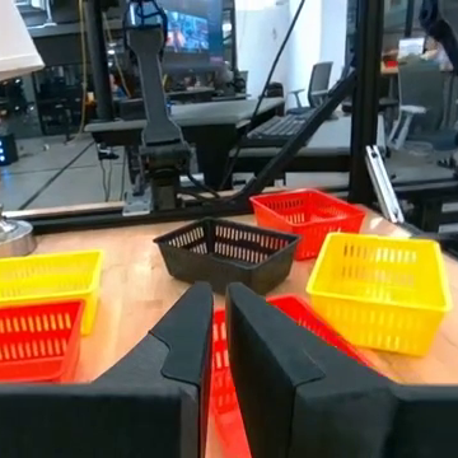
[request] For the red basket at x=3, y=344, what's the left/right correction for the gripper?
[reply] 174 mm left
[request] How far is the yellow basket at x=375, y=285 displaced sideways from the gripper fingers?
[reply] 212 mm right
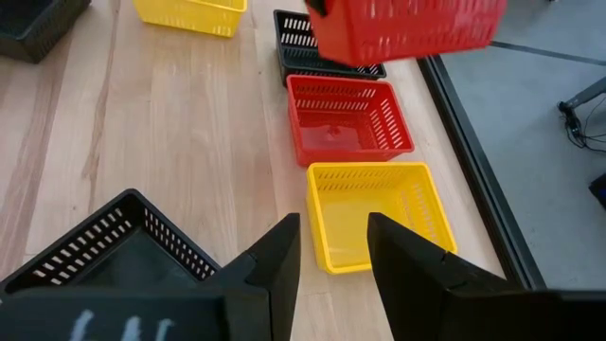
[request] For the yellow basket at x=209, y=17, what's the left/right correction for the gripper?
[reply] 138 mm left
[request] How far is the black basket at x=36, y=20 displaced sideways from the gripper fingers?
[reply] 291 mm left
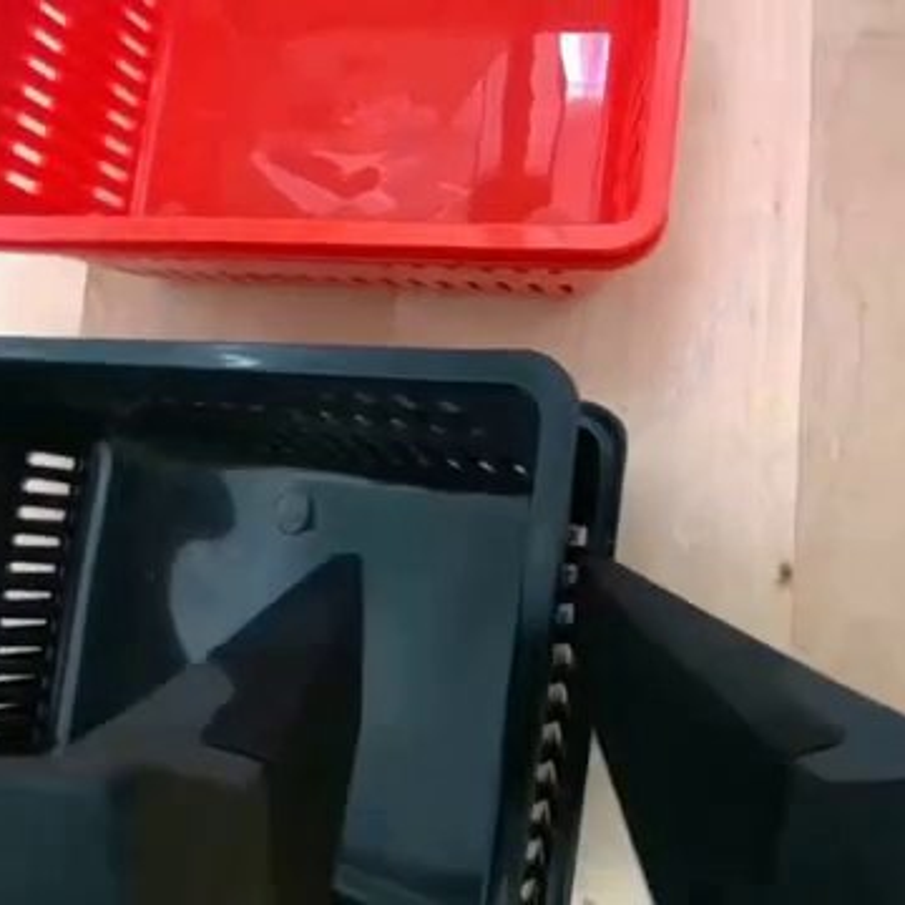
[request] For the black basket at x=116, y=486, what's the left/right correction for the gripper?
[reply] 77 mm left
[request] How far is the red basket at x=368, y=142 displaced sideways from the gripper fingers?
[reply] 17 mm left
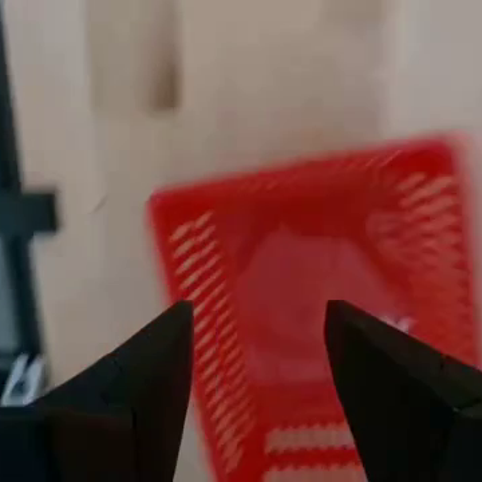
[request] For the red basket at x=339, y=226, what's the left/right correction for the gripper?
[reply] 49 mm right
